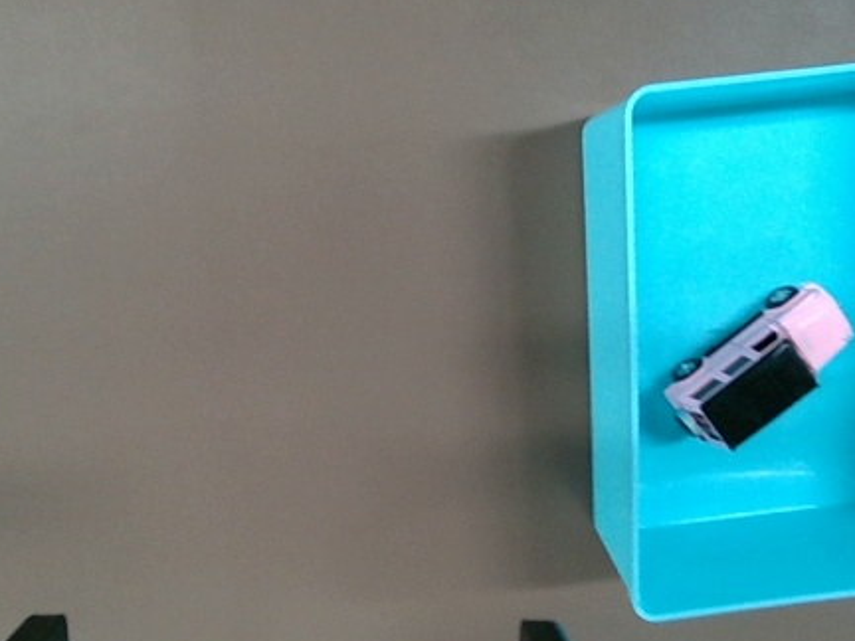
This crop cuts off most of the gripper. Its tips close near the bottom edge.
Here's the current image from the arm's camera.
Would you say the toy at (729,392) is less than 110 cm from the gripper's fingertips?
yes
